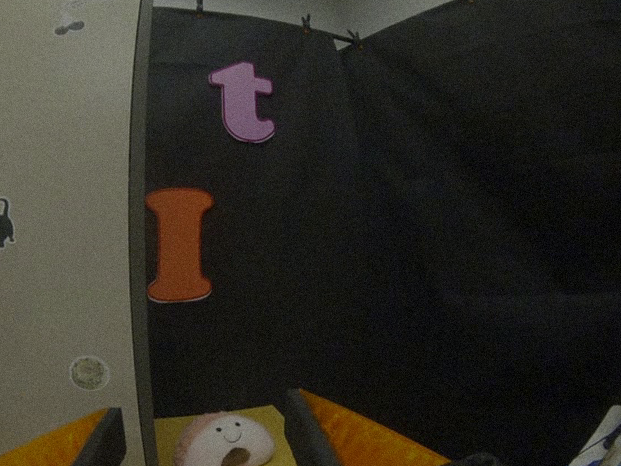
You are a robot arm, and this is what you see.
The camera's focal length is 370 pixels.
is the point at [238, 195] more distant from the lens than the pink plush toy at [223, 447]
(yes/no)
yes
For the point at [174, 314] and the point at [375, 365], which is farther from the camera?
the point at [375, 365]
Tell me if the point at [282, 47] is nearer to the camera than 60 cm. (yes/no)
no
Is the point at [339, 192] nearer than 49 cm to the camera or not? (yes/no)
no
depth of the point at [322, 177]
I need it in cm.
around 110.6 cm
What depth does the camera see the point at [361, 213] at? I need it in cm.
around 117.7 cm
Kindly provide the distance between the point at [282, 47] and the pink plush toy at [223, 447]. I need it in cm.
around 133.6 cm
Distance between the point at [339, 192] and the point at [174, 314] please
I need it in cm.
around 65.5 cm
